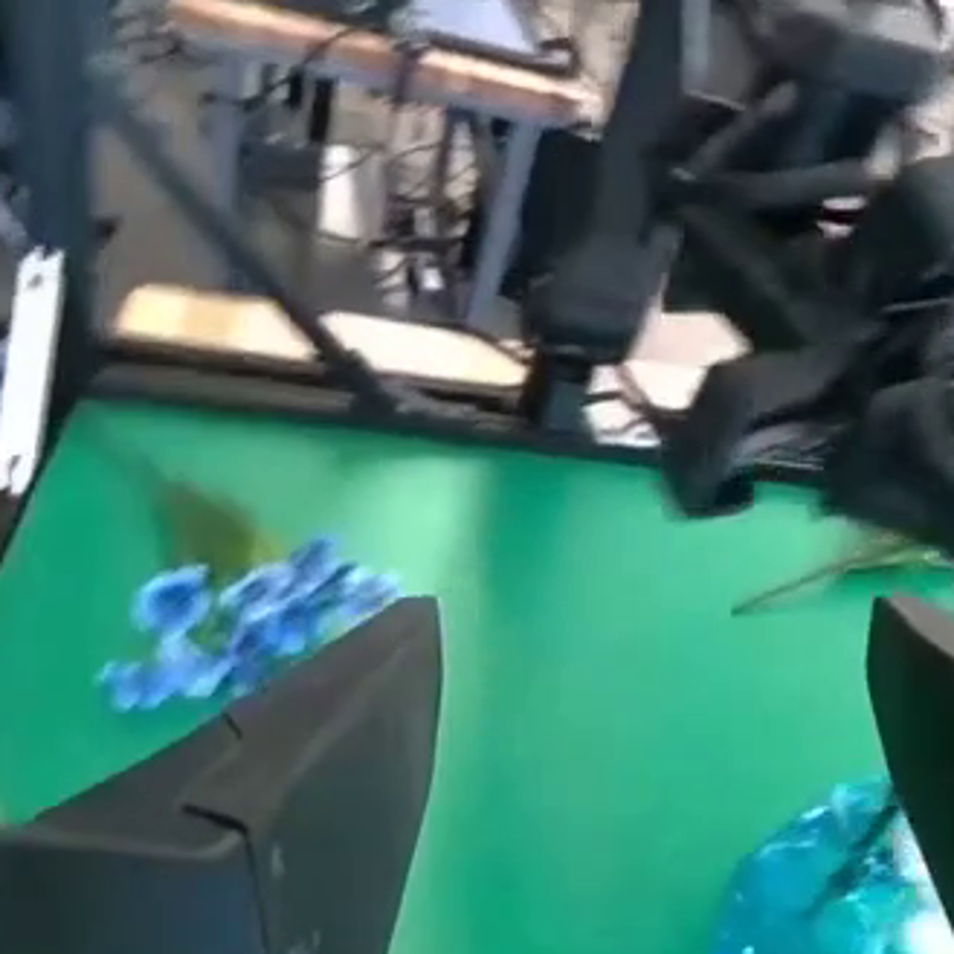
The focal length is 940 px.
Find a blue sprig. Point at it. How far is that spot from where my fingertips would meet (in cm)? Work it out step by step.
Where the fingertips would meet: pixel (657, 649), depth ~ 10.9 cm
Blue sprig: pixel (236, 633), depth ~ 48.3 cm
Ahead = object depth - fingertip depth = 48.3 - 10.9 = 37.4 cm
Right of the fingertips ~ -18.0 cm
Down from the fingertips ~ 5.6 cm
Distance = sqrt(ahead**2 + right**2 + down**2) = sqrt(37.4**2 + (-18.0)**2 + 5.6**2) = 41.9 cm
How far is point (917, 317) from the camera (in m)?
0.32
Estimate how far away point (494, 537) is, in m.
0.67
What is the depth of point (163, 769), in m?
0.07
